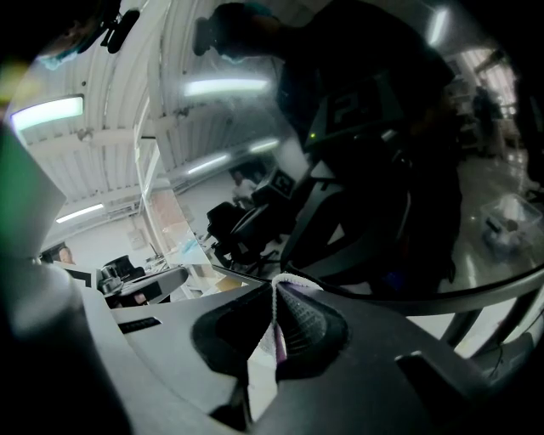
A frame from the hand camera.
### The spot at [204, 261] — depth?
36cm

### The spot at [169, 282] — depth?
14cm

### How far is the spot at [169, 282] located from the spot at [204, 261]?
24cm

